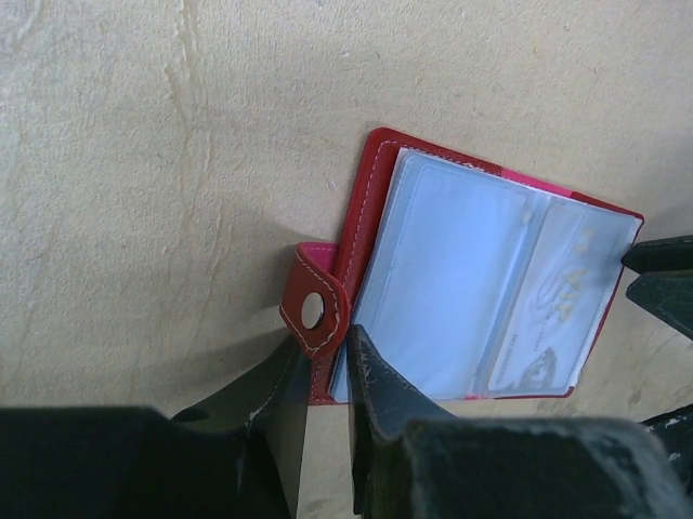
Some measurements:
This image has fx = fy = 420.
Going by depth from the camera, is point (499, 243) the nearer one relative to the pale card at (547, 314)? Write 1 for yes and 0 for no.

1

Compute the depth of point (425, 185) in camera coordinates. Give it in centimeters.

14.2cm

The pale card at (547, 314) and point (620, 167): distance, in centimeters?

7.9cm

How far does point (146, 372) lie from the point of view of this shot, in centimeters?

13.1cm

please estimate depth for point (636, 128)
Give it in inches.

7.6in

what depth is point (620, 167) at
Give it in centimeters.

19.7cm

